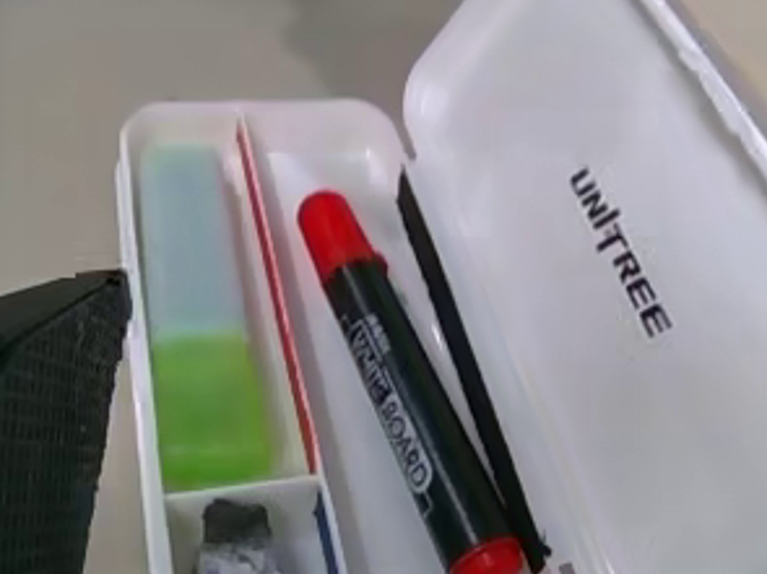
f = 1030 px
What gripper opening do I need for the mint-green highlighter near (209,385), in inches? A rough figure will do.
Best guess: 1 in.
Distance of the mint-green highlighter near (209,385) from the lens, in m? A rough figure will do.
About 0.25 m.
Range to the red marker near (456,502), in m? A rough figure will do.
I'd say 0.23 m.
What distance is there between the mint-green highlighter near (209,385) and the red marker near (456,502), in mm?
Roughly 66 mm in a straight line.
